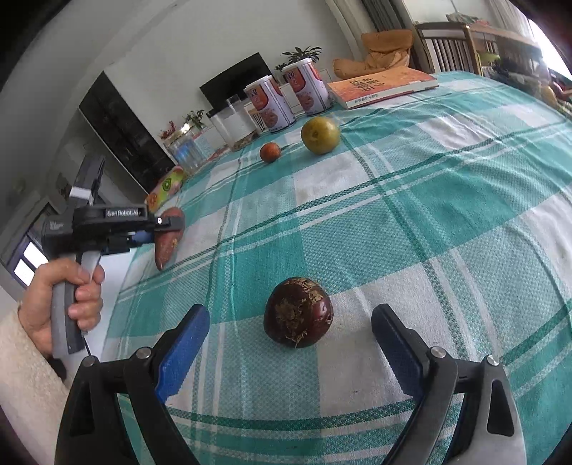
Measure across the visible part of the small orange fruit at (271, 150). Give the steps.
Actual size: about 3.3 cm
Endpoints: (260, 158), (279, 146)
Apparent size = sqrt((279 - 260)^2 + (158 - 146)^2) = 22 px
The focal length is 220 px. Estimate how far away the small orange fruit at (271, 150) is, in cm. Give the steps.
Depth = focal length * actual size / apparent size = 220 * 3.3 / 22 = 33.0 cm
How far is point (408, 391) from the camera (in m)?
0.06
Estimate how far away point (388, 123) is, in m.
0.24
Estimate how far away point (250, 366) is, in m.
0.13
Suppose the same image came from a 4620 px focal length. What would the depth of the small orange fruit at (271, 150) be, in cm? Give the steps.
Depth = focal length * actual size / apparent size = 4620 * 3.3 / 22 = 693.0 cm
